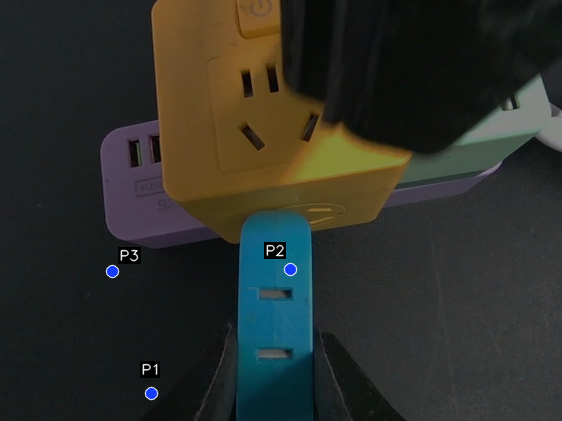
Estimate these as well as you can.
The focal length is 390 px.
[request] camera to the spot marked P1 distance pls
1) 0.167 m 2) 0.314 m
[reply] 1
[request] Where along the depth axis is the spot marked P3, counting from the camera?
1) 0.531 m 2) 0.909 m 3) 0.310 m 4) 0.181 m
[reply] 4
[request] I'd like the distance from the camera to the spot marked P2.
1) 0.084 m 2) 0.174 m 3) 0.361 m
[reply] 1
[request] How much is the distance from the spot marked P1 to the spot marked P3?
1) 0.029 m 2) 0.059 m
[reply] 2
